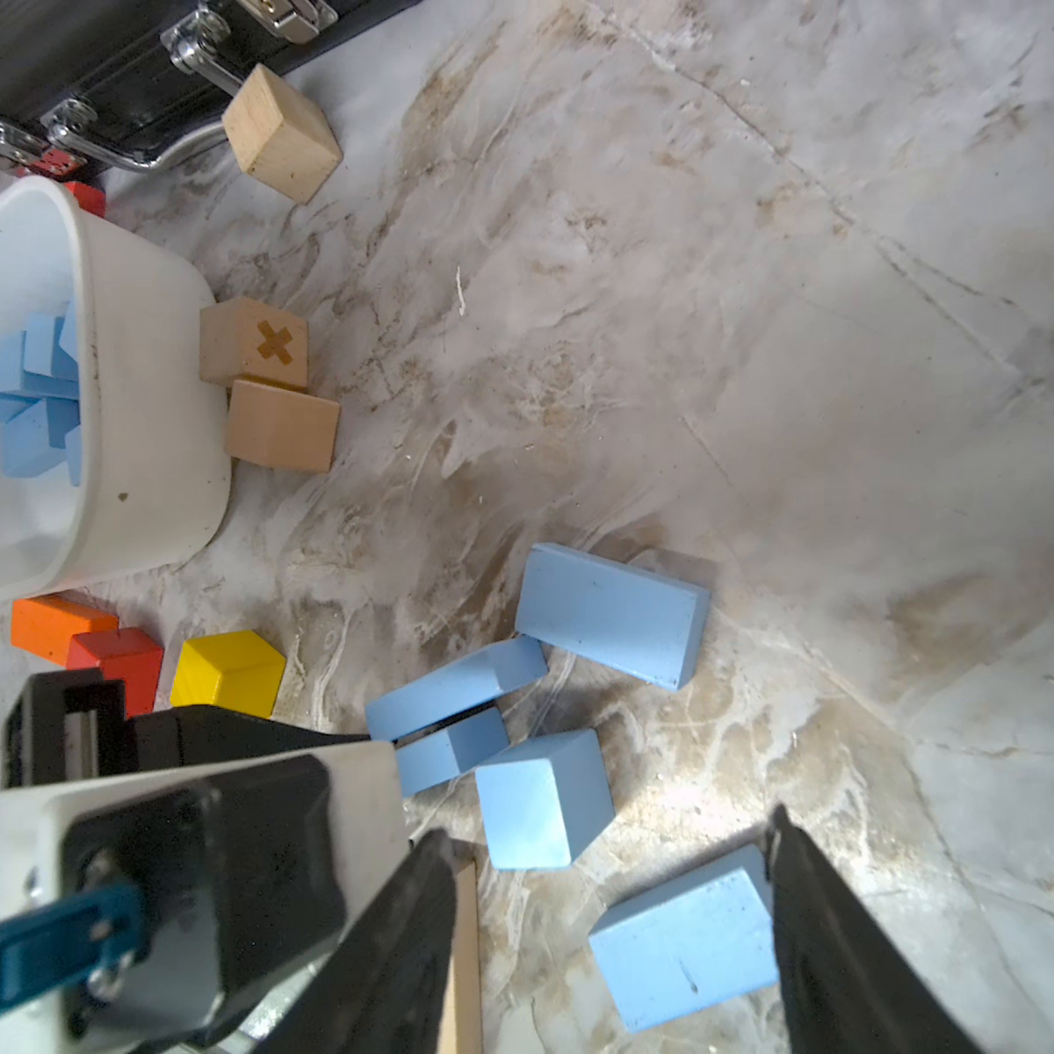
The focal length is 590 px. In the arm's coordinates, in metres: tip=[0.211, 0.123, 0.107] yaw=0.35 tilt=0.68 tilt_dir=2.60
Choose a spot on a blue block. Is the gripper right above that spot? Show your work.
Blue block: at (624, 617)
Going straight down, the gripper lands at: (759, 717)
Gap right in the image: about -0.038 m
Gap up in the image: about 0.028 m
Image right, in the arm's axes = (cos(yaw), sin(yaw)) = (cos(0.35), sin(0.35)) = (0.939, 0.343)
Image up, in the arm's axes = (-sin(yaw), cos(yaw)) = (-0.343, 0.939)
Move = gap right * image right + gap up * image up = -0.038 * (0.939, 0.343) + 0.028 * (-0.343, 0.939) = (-0.045, 0.013) m
Goal = tip + move = (0.211, 0.123) + (-0.045, 0.013) = (0.166, 0.136) m
Length of the move = sqrt((-0.045)^2 + 0.013^2) = 0.047 m
Lined up (within 0.02 m)? 0.047 >= 0.02, so no
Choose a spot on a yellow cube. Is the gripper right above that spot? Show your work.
Yellow cube: at (232, 667)
Going straight down, the gripper lands at: (759, 717)
Gap right in the image: about -0.216 m
Gap up in the image: about -0.001 m
Image right, in the arm's axes = (cos(yaw), sin(yaw)) = (cos(0.35), sin(0.35)) = (0.939, 0.343)
Image up, in the arm's axes = (-sin(yaw), cos(yaw)) = (-0.343, 0.939)
Move = gap right * image right + gap up * image up = -0.216 * (0.939, 0.343) + (-0.001) * (-0.343, 0.939) = (-0.202, -0.075) m
Goal = tip + move = (0.211, 0.123) + (-0.202, -0.075) = (0.009, 0.048) m
Length of the move = sqrt((-0.202)^2 + (-0.075)^2) = 0.215 m
Lined up (within 0.02 m)? 0.215 >= 0.02, so no
